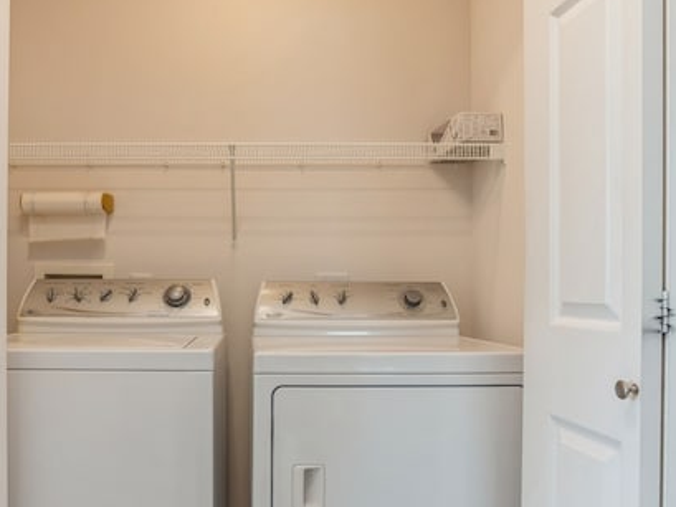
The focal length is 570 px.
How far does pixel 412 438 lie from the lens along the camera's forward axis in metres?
1.48

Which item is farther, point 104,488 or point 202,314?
point 202,314

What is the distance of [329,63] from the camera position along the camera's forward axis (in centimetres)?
230

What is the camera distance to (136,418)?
4.76 ft

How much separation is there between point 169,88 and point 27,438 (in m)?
1.41

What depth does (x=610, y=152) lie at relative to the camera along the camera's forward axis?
1.02 meters

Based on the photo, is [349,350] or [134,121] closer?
[349,350]

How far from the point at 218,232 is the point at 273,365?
934mm

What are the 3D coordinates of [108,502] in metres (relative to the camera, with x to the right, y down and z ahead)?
(-0.58, 0.63, 1.44)

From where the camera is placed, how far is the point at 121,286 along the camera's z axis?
2.06 metres

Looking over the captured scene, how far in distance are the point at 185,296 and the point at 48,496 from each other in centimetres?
79

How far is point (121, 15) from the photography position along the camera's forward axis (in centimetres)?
228

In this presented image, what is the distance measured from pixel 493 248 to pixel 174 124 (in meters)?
1.32

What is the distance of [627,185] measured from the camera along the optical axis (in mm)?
959

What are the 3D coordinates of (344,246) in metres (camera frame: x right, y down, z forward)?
(0.02, -0.03, 2.30)

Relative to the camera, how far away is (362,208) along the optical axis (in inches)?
90.8

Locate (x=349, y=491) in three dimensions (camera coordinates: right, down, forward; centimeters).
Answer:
(3, 61, 147)

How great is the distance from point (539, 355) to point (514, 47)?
3.59 feet

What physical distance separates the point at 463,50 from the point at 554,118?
1.26m

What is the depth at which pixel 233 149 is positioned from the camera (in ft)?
7.26
